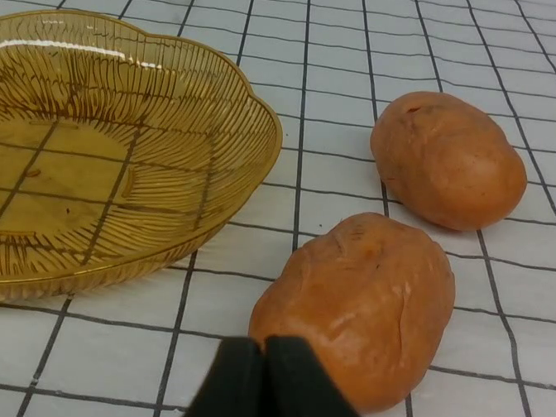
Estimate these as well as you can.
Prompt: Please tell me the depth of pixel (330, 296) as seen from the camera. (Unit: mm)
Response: Somewhere near 267 millimeters.

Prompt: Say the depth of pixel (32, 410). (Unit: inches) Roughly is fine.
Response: Looks like 11 inches.

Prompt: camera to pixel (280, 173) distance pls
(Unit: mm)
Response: Depth: 425 millimeters.

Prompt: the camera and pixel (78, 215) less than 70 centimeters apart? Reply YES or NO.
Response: YES.

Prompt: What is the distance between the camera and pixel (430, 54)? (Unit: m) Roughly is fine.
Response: Pixel (430, 54) sits about 0.59 meters away.

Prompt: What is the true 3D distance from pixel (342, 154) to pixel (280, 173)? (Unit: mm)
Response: It comes to 47 millimeters.

